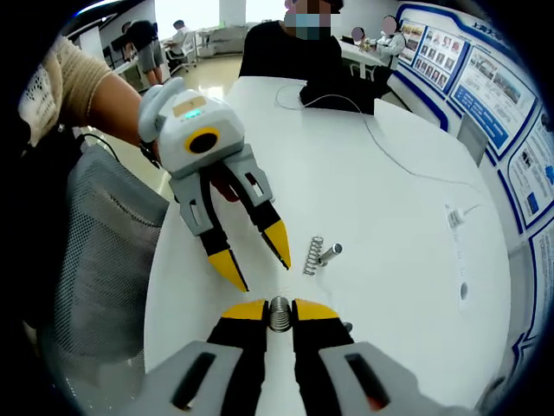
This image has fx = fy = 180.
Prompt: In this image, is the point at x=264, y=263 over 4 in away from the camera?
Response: yep

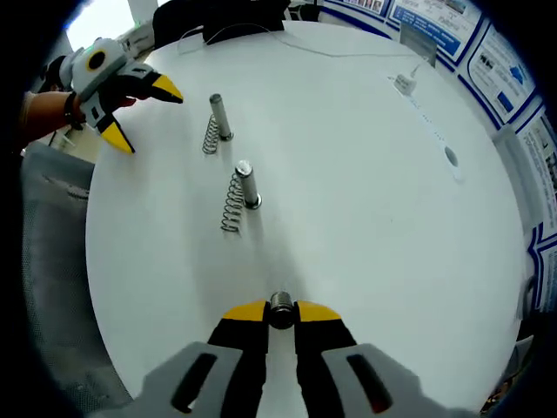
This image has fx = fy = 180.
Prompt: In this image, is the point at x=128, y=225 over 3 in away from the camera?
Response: yep

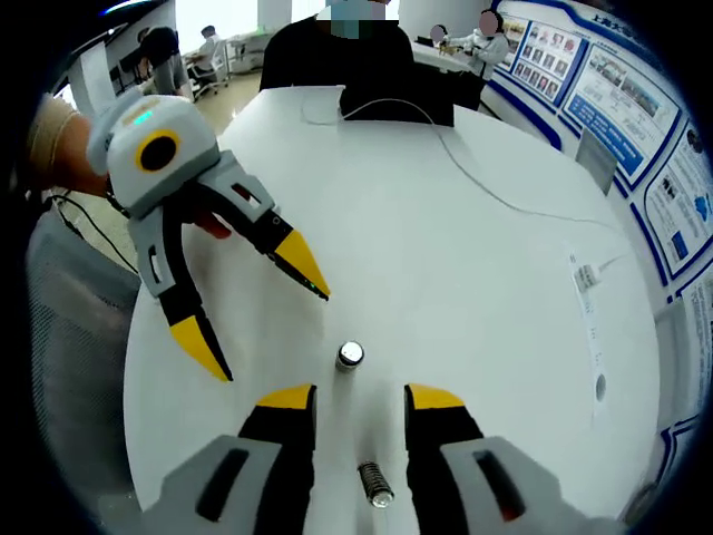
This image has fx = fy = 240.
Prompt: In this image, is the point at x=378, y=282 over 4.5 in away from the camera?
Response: yep

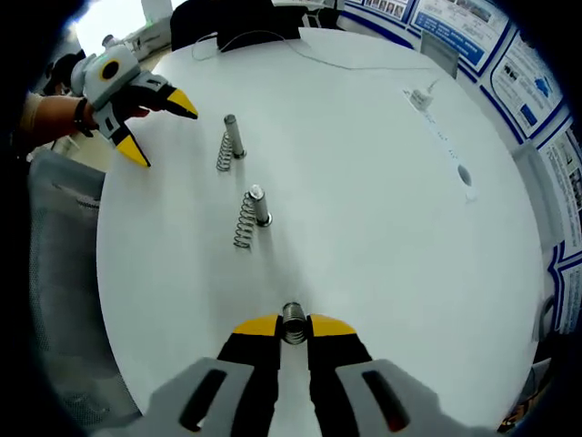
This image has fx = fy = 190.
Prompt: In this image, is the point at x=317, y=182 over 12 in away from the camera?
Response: nope

